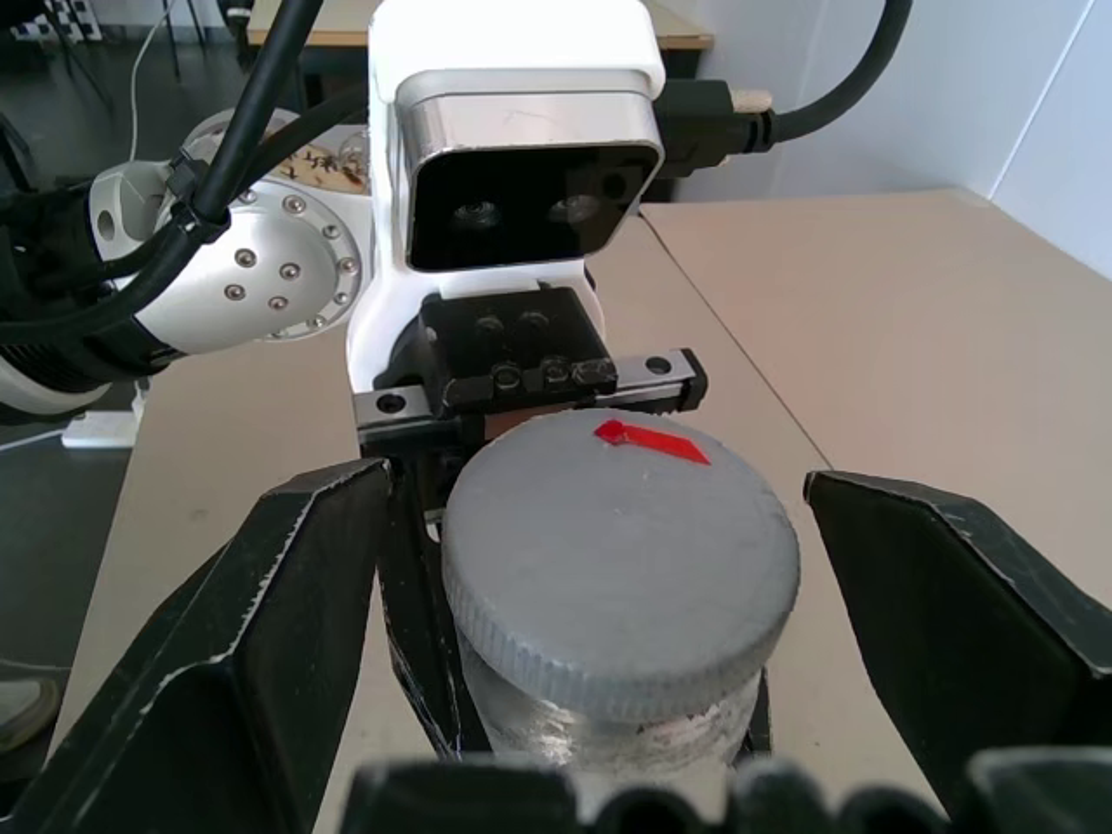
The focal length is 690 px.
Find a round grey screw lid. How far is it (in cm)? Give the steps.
Position in the image: (622, 574)
Edge pixels: (447, 507), (784, 620)
Span in pixels = sqrt((784 - 447)**2 + (620 - 507)**2) = 355 px
Physical span ~ 4.4 cm
Depth = focal length * physical span / span in pixels = 690 * 4.4 / 355 = 8.6 cm
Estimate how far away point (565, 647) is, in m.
0.073
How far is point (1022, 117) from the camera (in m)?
0.655
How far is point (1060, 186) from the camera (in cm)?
63.0
